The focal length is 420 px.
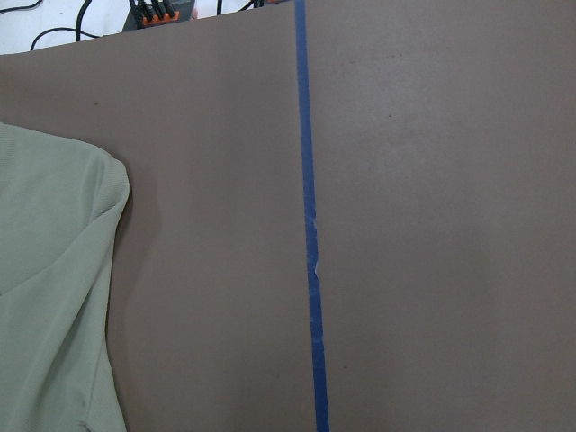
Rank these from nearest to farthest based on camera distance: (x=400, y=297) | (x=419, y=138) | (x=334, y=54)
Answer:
(x=400, y=297) < (x=419, y=138) < (x=334, y=54)

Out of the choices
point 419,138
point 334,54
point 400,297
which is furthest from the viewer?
point 334,54

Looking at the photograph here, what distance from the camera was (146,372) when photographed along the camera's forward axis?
35.8cm

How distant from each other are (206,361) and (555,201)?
313mm

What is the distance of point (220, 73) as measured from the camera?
16.25 inches

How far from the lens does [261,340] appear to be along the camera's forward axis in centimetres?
34.7

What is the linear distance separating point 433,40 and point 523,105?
0.324ft

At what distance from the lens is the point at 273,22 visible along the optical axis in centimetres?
41.5

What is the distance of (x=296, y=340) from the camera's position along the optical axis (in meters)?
0.342

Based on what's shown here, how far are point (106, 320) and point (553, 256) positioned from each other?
1.241 ft

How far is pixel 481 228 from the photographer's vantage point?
33.5 cm

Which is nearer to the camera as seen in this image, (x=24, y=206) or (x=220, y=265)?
(x=220, y=265)

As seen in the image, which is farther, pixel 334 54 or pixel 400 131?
pixel 334 54

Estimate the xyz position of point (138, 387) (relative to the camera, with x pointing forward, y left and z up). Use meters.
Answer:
(0.355, 0.129, -0.148)

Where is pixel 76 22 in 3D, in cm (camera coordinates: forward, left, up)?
(56.5, 28.9, 26.1)

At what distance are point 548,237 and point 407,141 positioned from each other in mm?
134

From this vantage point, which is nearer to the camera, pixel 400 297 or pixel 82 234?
pixel 400 297

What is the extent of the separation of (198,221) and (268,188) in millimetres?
72

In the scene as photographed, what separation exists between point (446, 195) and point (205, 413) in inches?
10.56

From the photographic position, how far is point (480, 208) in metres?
0.339

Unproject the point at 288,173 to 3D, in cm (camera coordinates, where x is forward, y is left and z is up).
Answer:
(37.6, 0.1, 3.7)

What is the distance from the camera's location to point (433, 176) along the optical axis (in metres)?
0.352

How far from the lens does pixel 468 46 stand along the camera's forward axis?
0.372m
